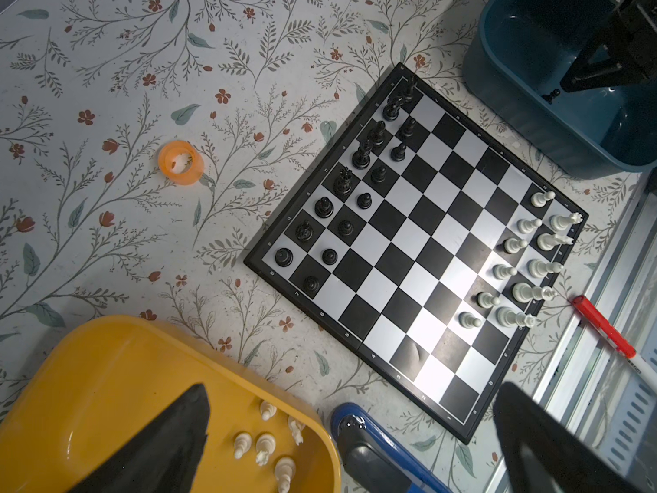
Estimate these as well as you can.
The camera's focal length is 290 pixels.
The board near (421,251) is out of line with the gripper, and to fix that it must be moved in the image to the left.
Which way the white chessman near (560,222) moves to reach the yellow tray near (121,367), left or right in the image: left.
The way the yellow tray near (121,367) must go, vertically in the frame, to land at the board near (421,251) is up.
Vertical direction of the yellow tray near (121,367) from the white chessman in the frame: down
